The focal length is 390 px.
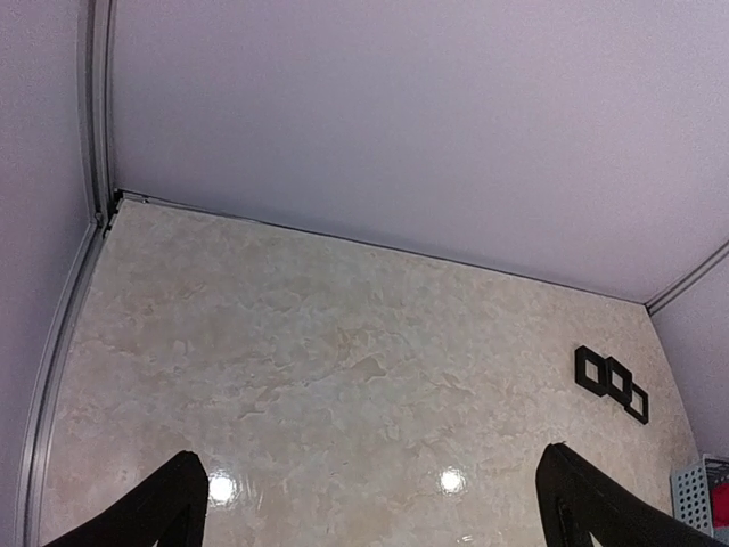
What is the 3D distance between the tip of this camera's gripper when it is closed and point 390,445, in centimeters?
34.4

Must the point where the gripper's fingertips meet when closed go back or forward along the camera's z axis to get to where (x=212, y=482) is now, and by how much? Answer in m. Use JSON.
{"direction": "forward", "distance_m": 0.224}

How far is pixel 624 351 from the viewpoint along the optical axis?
67.8 centimetres

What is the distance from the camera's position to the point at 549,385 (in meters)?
0.544

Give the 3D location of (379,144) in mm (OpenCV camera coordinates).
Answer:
(20, -149, 459)

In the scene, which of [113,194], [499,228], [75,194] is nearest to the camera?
[75,194]

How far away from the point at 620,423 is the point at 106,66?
893 millimetres

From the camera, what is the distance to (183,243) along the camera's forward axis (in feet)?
1.510

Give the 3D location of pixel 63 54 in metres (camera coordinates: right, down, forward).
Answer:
(-0.280, -0.202, 0.260)

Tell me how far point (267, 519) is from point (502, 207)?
49.9 centimetres

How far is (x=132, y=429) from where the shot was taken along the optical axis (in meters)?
0.314

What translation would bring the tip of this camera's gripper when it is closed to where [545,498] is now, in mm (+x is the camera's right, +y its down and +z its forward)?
(45, 5, -11)

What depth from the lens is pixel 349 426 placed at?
40.3 centimetres

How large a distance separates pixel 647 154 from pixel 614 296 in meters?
0.418

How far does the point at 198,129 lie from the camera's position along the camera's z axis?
16.46 inches

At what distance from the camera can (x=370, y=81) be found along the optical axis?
393mm

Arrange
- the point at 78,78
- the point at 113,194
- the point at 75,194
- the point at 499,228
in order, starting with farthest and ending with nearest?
the point at 499,228 → the point at 113,194 → the point at 75,194 → the point at 78,78

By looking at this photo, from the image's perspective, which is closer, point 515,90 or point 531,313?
point 515,90

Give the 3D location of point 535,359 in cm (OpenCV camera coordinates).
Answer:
(26.8, 13.9, 56.7)

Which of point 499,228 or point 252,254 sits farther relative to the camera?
point 499,228

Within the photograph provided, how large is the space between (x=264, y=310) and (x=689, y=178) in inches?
27.95

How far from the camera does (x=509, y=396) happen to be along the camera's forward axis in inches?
19.94

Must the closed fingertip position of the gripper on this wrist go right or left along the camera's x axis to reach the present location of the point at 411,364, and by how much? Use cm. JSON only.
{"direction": "right", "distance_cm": 6.0}

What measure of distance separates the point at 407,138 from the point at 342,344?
25.6 cm

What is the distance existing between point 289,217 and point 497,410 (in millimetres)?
384

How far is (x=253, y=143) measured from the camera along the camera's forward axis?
0.442 m

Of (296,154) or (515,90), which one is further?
(296,154)
